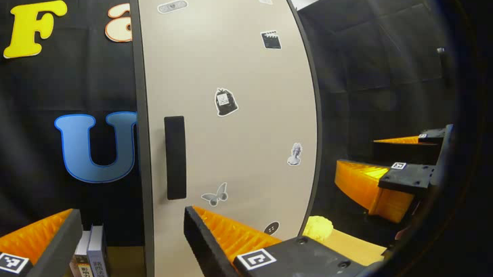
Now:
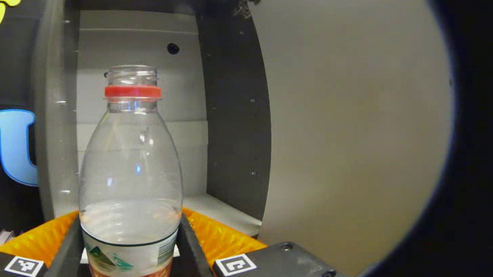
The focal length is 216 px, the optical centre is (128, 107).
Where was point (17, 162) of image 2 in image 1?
[80, 163]
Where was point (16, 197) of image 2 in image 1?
[79, 194]
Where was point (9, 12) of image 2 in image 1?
[57, 22]
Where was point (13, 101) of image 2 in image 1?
[74, 107]
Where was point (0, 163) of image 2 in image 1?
[63, 165]
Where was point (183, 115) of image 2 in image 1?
hidden
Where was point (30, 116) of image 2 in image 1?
[91, 120]
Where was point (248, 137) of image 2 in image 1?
hidden
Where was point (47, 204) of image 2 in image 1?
[148, 197]
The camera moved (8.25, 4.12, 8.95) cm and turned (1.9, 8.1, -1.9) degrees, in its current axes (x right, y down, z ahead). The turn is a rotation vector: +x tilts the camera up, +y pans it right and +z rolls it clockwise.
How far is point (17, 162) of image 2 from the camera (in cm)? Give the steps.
In image 1: (80, 163)
Lens distortion: too large to triangulate
Estimated depth ≈ 63.6 cm
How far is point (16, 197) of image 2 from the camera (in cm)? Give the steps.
In image 1: (79, 194)
Lens distortion: too large to triangulate
Estimated depth ≈ 61.9 cm
